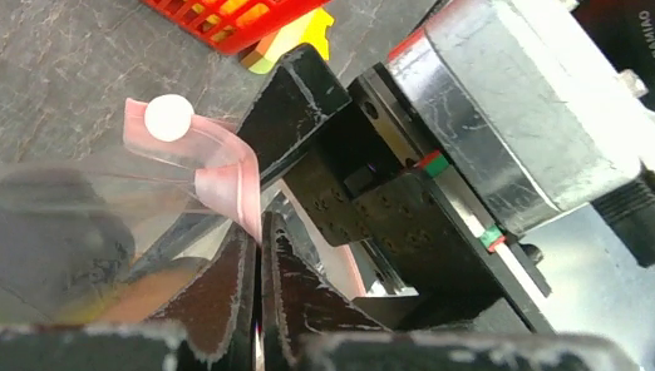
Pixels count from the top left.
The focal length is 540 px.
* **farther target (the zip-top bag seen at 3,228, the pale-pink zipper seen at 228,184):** The zip-top bag.
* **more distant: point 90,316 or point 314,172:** Point 90,316.
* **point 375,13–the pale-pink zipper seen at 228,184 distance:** 17.5 inches.
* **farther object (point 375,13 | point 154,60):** Point 375,13.
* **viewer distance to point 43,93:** 14.6 inches.
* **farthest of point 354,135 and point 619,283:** Point 619,283.
